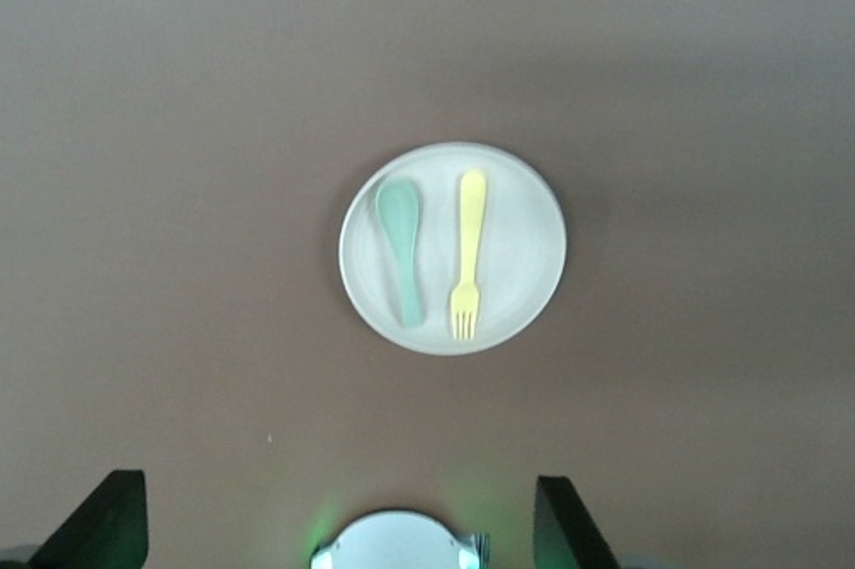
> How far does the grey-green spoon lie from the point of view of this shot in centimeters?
The camera is 58 cm from the grey-green spoon.
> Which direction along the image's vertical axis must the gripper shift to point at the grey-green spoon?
Up, in the image.
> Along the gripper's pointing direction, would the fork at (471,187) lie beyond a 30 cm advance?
yep
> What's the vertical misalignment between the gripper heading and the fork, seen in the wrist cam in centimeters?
That's 9 cm up, gripper frame.
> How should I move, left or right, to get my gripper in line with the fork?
From what I can see, right.
